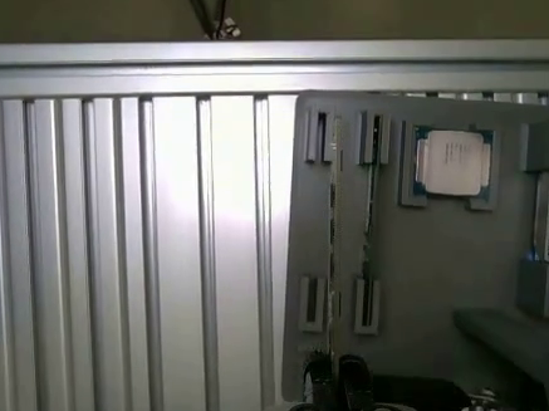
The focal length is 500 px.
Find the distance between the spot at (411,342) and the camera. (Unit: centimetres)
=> 33.1 cm, roughly.
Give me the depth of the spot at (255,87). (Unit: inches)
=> About 13.4 in.
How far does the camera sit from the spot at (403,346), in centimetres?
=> The camera is 33.1 cm from the spot at (403,346).
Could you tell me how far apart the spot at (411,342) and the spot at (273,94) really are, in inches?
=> It comes to 7.6 in.
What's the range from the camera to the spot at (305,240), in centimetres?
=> Looks like 32.8 cm.
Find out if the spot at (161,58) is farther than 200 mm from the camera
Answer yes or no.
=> yes
